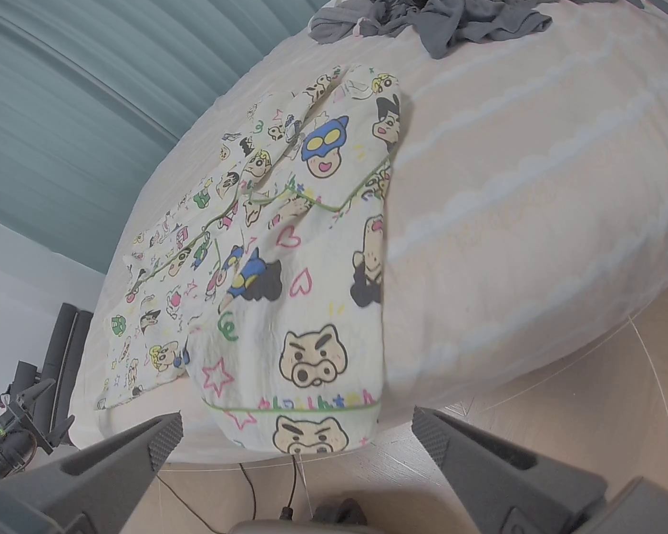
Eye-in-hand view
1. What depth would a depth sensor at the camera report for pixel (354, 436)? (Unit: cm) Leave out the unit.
14.2
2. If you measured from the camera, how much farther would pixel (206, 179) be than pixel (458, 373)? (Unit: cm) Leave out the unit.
29.0
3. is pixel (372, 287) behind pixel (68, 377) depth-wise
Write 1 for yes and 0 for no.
0
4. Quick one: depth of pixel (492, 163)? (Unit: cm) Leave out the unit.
15.0
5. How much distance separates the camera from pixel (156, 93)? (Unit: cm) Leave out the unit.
108.9
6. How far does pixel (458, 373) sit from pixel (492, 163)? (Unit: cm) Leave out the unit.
13.6
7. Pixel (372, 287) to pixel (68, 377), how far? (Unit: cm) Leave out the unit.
246.7
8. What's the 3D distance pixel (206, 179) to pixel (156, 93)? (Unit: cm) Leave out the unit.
137.4
